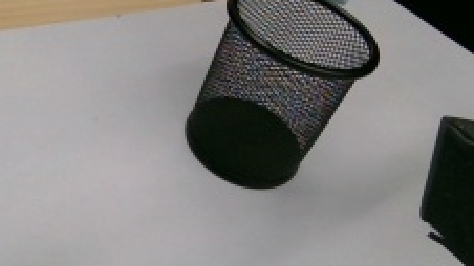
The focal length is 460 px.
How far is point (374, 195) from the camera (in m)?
0.318
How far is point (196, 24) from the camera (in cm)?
42.1
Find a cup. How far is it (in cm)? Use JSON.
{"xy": [279, 65], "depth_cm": 23.1}
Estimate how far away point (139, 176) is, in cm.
27.7
